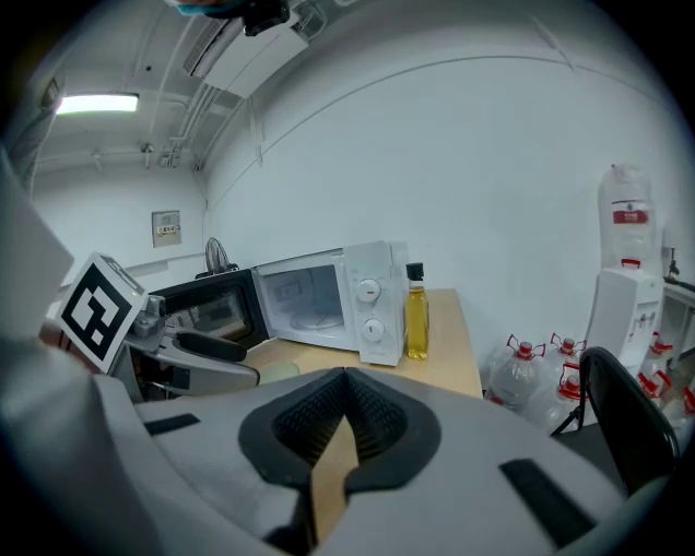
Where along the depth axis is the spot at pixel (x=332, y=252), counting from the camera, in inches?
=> Looks like 13.1 inches.
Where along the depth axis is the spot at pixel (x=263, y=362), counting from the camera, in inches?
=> Looks like 15.2 inches.
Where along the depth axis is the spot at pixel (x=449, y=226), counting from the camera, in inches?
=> Looks like 28.5 inches.
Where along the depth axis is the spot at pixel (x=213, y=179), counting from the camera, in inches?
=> Looks like 70.8 inches.
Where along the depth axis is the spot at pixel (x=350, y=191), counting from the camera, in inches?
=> Looks like 37.0 inches.
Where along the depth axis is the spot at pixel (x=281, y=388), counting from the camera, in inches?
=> Looks like 3.0 inches.
